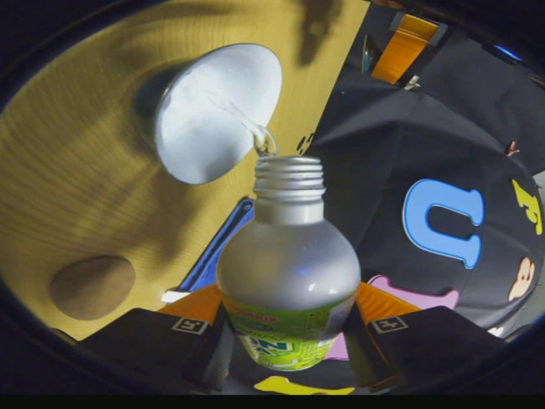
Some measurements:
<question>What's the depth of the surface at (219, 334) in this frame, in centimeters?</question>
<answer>Approximately 7.2 centimeters</answer>
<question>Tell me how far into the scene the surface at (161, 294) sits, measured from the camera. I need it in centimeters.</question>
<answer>Approximately 22.9 centimeters</answer>
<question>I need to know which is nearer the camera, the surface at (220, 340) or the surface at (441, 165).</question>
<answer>The surface at (220, 340)</answer>
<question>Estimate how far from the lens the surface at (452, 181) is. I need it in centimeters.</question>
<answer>Approximately 45.2 centimeters</answer>
